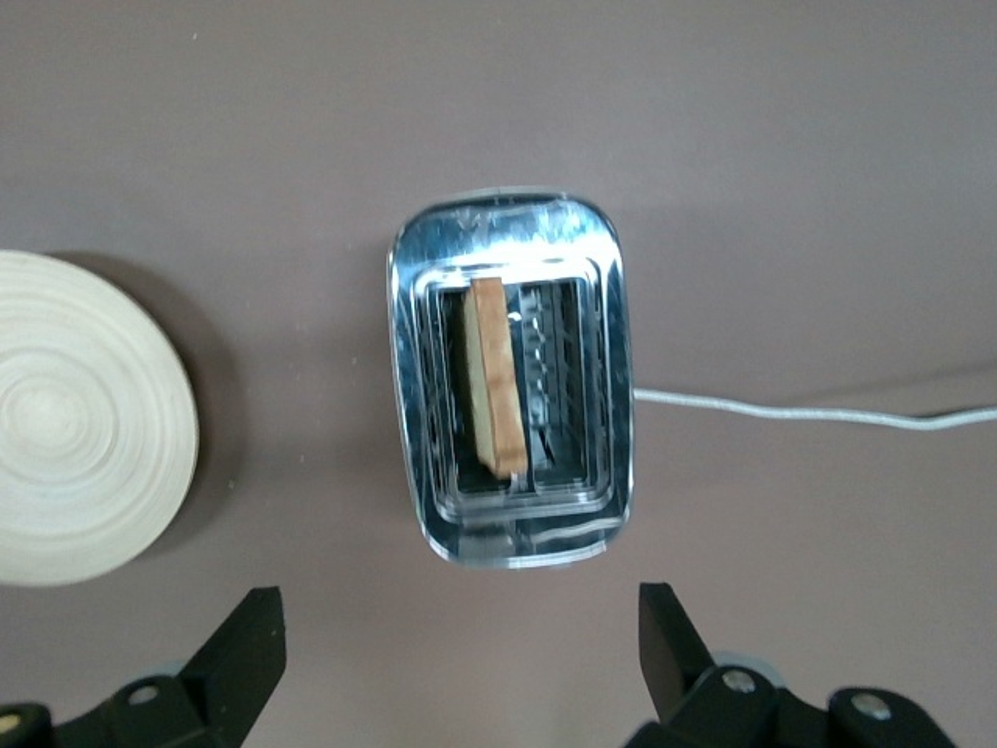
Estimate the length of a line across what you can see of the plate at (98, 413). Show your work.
Real size ≈ 27.5 cm
Edge pixels: (98, 278), (98, 574)
Size in the image = 574 - 278 = 296 px
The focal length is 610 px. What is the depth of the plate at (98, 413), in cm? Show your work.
Distance = focal length × real size / size in the image = 610 × 27.5 / 296 = 56.7 cm
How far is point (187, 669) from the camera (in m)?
0.11
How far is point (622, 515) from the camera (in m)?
0.41
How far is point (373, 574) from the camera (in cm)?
60.9
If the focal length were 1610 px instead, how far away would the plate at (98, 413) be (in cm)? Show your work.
Distance = focal length × real size / size in the image = 1610 × 27.5 / 296 = 149.6 cm
